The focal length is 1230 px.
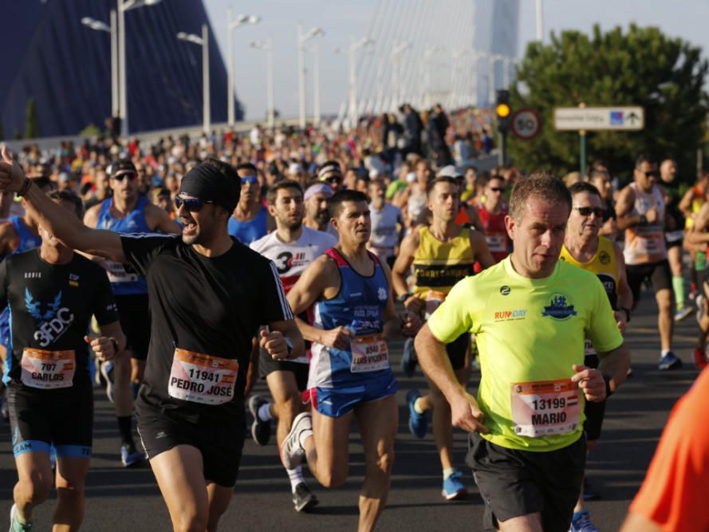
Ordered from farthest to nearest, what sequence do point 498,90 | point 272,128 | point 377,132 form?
point 272,128
point 377,132
point 498,90

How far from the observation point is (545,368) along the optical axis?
14.1 ft

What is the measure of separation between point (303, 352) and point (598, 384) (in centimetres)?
141

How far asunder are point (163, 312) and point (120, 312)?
3945 millimetres

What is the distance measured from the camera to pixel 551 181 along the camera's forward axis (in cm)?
437

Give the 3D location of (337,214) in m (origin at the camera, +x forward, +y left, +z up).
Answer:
(6.36, 0.09, 0.27)

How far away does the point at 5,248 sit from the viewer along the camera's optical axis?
8.12m

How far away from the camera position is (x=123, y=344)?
577cm

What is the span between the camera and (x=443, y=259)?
26.6 feet

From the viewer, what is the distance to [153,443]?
15.4ft

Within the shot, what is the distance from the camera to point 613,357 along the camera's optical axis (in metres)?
4.49

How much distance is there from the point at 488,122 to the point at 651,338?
5777 cm

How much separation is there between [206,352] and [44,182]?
4.57 metres

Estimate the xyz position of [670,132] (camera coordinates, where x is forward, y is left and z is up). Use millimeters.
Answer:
(49969, -12894, 5470)

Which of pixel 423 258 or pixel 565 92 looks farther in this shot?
pixel 565 92

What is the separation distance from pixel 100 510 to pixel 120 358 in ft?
4.75

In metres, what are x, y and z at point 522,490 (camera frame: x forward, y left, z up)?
(4.27, -0.59, -0.78)

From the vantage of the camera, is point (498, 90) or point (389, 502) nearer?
point (389, 502)

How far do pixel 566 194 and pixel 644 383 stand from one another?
273 inches

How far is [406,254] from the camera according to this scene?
8.33 meters

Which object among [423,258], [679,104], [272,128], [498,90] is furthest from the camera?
[272,128]

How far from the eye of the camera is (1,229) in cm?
809
